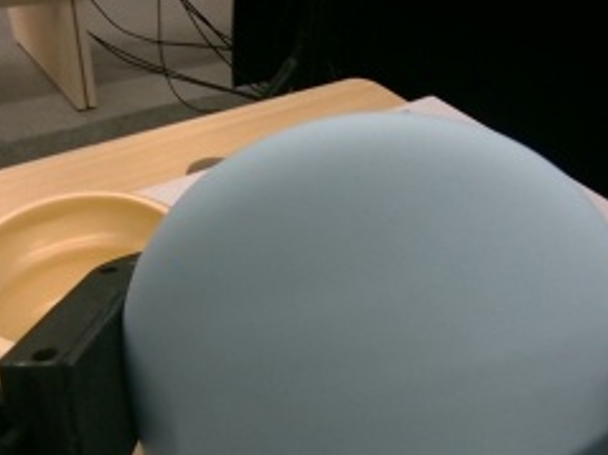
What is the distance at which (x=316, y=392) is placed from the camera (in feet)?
0.23

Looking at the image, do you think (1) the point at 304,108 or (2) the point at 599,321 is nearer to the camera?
(2) the point at 599,321

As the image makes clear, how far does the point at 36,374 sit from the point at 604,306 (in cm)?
7.3

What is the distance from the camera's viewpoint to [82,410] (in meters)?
0.07

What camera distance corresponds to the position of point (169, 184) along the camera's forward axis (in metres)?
0.42

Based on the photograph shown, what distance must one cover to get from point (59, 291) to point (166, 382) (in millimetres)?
195

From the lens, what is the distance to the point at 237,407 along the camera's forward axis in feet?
0.23

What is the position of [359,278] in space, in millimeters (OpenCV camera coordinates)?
(7, 6, 69)

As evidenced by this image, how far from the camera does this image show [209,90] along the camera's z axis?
77.90 inches

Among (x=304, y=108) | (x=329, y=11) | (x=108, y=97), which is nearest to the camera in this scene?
(x=304, y=108)

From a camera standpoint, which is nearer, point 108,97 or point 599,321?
point 599,321

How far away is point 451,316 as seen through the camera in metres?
0.07

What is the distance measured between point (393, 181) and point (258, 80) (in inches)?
65.82

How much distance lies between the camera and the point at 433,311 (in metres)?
0.07

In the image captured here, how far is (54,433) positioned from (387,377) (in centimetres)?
4.2

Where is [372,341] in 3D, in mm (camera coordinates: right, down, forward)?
(9, 14, 68)

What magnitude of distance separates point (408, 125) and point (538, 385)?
3.8 centimetres

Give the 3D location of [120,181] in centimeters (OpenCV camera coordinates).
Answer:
(-14.4, -3.6, 44.1)

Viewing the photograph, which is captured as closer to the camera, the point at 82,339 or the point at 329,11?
the point at 82,339

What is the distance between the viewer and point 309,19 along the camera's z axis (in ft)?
4.58

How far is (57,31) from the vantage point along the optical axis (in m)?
1.67

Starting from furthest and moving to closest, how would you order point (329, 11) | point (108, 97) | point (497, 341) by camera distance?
1. point (108, 97)
2. point (329, 11)
3. point (497, 341)

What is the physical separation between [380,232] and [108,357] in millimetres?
42
